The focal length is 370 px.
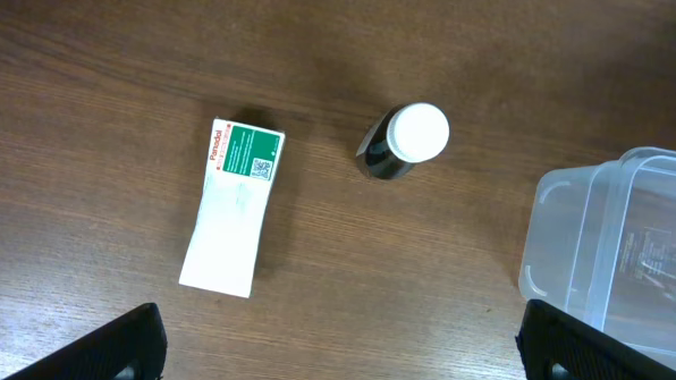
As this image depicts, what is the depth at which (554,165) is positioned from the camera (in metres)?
0.31

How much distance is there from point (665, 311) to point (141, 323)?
0.42 m

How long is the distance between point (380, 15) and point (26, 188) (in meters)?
0.30

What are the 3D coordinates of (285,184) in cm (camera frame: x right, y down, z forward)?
(-4.2, -0.4, 29.5)

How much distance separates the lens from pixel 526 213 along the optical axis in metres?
0.31

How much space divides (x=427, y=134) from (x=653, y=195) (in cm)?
27.1

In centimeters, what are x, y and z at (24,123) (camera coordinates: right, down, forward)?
(-23.6, -5.0, 28.1)

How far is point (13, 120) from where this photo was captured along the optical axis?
28.0 cm

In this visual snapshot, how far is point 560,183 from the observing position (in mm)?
299

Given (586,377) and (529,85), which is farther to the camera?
(529,85)

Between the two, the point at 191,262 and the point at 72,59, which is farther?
the point at 72,59

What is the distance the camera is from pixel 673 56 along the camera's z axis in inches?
12.51

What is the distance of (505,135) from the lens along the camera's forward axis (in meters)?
0.31

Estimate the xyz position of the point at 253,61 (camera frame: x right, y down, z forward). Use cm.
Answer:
(-6.7, -10.1, 29.2)

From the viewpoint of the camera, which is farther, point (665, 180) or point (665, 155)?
point (665, 180)

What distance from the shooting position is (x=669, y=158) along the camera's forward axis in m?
0.21

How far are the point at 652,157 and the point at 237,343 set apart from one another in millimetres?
313

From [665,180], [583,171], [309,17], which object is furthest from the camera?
[665,180]

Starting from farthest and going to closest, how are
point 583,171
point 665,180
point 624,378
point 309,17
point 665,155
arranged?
1. point 665,180
2. point 309,17
3. point 583,171
4. point 665,155
5. point 624,378

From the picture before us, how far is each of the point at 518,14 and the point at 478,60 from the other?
55 mm

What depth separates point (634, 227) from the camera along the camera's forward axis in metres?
0.32

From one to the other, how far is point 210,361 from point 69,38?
0.891ft

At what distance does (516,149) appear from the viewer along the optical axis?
0.31 meters
